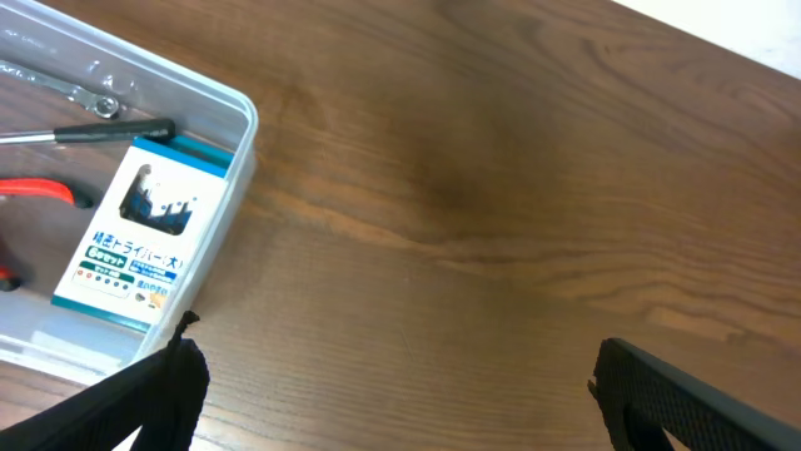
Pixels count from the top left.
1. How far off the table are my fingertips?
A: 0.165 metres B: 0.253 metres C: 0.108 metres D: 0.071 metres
B
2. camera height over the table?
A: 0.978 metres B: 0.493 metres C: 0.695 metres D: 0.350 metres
D
